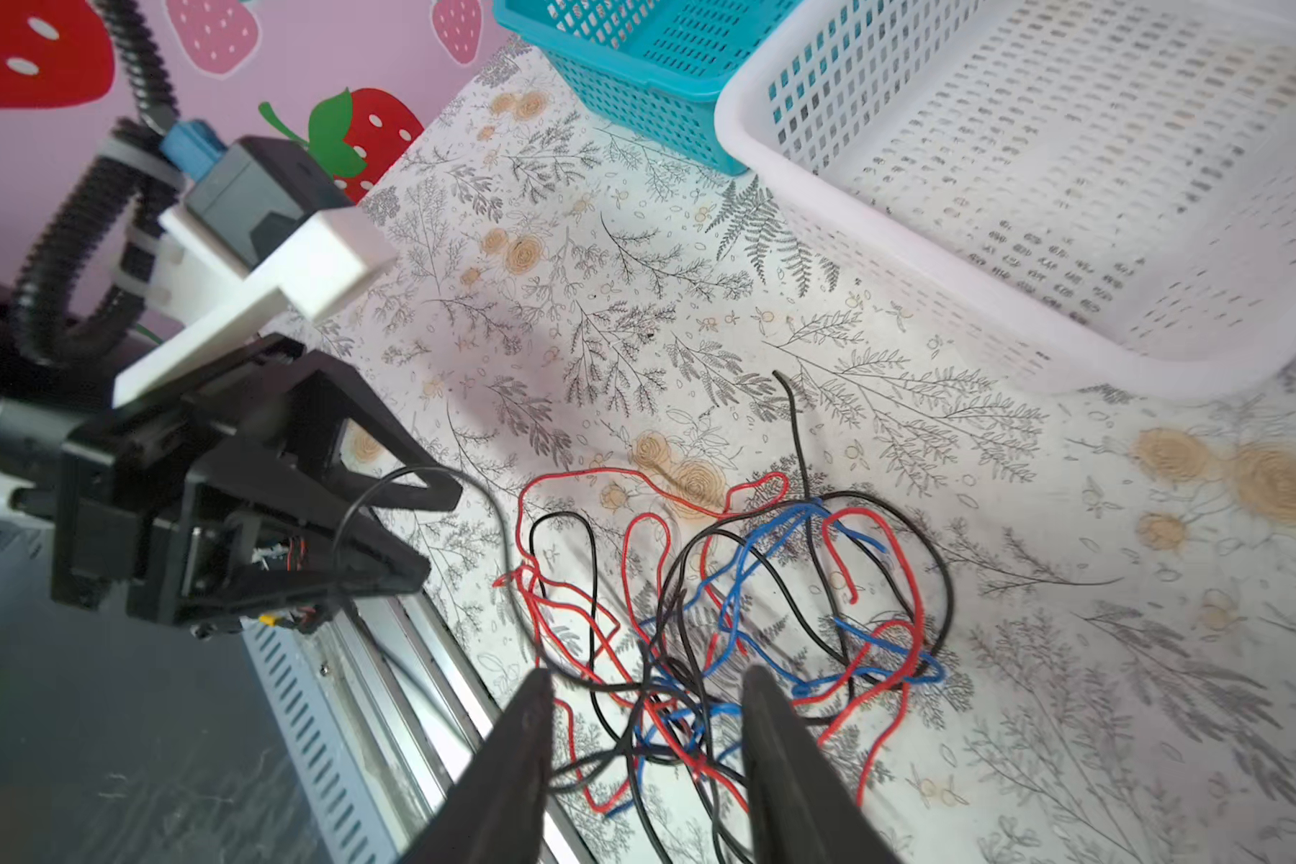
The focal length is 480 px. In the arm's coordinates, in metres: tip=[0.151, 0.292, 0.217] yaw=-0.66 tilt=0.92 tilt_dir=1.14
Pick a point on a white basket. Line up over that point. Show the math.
White basket: at (1099, 154)
Going straight down, the gripper lands at: (748, 666)
Offset right in the picture ≈ 0.245 m
Offset up in the picture ≈ 0.271 m
Picture right, in the arm's axes = (cos(yaw), sin(yaw)) = (cos(-0.66), sin(-0.66)) = (0.790, -0.613)
Picture up, in the arm's axes = (-sin(yaw), cos(yaw)) = (0.613, 0.790)
Move = offset right × picture right + offset up × picture up = 0.245 × (0.790, -0.613) + 0.271 × (0.613, 0.790) = (0.360, 0.064) m
Goal = tip + move = (0.151, 0.292) + (0.360, 0.064) = (0.511, 0.356) m
Length of the move = √(0.360² + 0.064²) = 0.366 m
Already lined up (within 0.02 m)? 0.366 ≥ 0.02, so no
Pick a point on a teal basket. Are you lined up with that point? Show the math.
Teal basket: at (638, 79)
Going straight down, the gripper lands at: (748, 666)
Offset right in the picture ≈ -0.028 m
Offset up in the picture ≈ 0.321 m
Picture right, in the arm's axes = (cos(yaw), sin(yaw)) = (cos(-0.66), sin(-0.66)) = (0.790, -0.613)
Picture up, in the arm's axes = (-sin(yaw), cos(yaw)) = (0.613, 0.790)
Move = offset right × picture right + offset up × picture up = -0.028 × (0.790, -0.613) + 0.321 × (0.613, 0.790) = (0.175, 0.271) m
Goal = tip + move = (0.151, 0.292) + (0.175, 0.271) = (0.326, 0.563) m
Length of the move = √(0.175² + 0.271²) = 0.323 m
Lined up (within 0.02 m)? 0.323 ≥ 0.02, so no
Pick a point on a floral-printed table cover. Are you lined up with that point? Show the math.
Floral-printed table cover: at (585, 316)
Going straight down, the gripper lands at: (748, 666)
Offset right in the picture ≈ -0.107 m
Offset up in the picture ≈ 0.241 m
Picture right, in the arm's axes = (cos(yaw), sin(yaw)) = (cos(-0.66), sin(-0.66)) = (0.790, -0.613)
Picture up, in the arm's axes = (-sin(yaw), cos(yaw)) = (0.613, 0.790)
Move = offset right × picture right + offset up × picture up = -0.107 × (0.790, -0.613) + 0.241 × (0.613, 0.790) = (0.063, 0.256) m
Goal = tip + move = (0.151, 0.292) + (0.063, 0.256) = (0.214, 0.548) m
Length of the move = √(0.063² + 0.256²) = 0.264 m
Lined up (within 0.02 m)? 0.264 ≥ 0.02, so no
